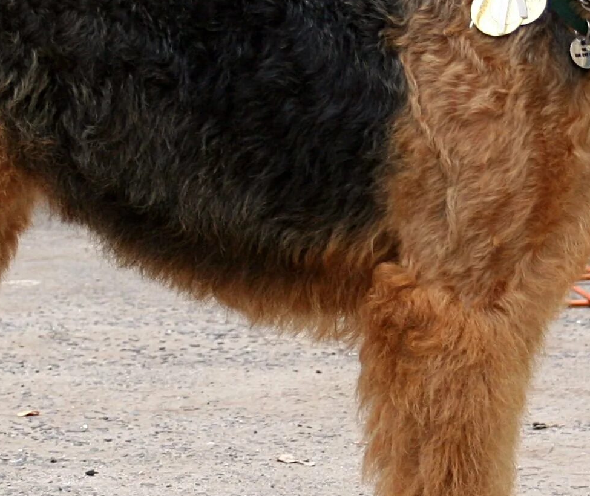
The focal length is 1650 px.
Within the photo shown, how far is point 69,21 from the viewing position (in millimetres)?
3202

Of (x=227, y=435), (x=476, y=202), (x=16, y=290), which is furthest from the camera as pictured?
(x=16, y=290)

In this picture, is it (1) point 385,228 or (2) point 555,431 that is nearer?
(1) point 385,228

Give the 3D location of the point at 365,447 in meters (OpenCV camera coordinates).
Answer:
(0.14, 0.39, 3.26)

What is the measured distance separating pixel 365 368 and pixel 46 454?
1.62m

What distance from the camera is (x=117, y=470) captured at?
4457mm

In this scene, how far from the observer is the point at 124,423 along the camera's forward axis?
4.82m

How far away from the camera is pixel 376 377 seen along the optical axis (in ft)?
10.4

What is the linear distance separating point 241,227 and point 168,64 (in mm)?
350

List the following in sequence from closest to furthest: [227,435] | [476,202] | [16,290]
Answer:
[476,202], [227,435], [16,290]

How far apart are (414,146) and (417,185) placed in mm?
75

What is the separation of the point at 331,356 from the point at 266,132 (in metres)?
2.34

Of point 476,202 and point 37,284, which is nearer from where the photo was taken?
point 476,202

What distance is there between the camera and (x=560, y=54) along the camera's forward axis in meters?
3.09

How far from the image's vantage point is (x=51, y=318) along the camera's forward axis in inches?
230

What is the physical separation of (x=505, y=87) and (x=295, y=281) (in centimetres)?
59

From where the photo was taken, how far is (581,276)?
3.30 meters

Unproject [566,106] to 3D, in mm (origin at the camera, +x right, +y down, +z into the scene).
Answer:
(506, -265, 3083)

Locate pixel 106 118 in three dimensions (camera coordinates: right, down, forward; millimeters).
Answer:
(-368, -254, 3218)

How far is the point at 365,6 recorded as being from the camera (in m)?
3.19

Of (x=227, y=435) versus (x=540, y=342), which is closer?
(x=540, y=342)

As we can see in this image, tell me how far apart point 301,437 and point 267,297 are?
1.41 m

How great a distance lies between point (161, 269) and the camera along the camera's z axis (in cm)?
339
